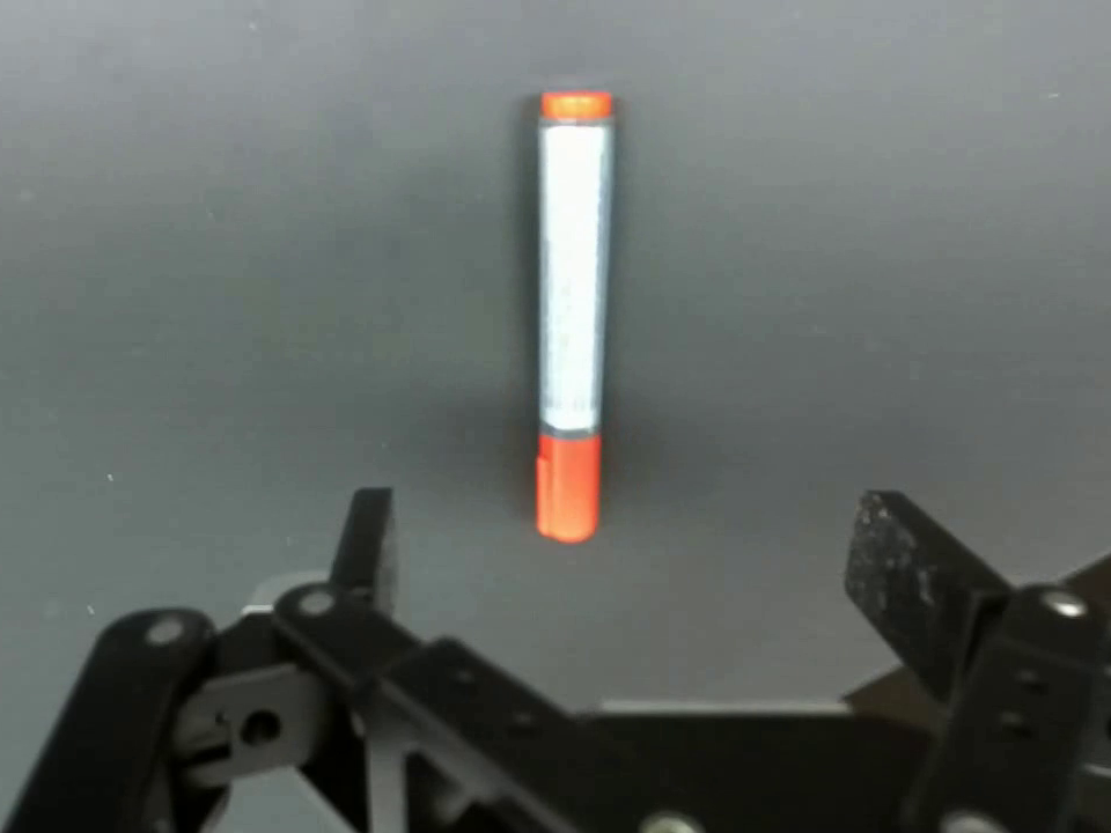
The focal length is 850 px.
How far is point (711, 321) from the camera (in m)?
0.243
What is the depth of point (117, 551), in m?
0.288
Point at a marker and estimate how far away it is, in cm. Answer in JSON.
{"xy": [575, 128], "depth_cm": 20.6}
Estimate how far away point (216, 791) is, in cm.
11.3
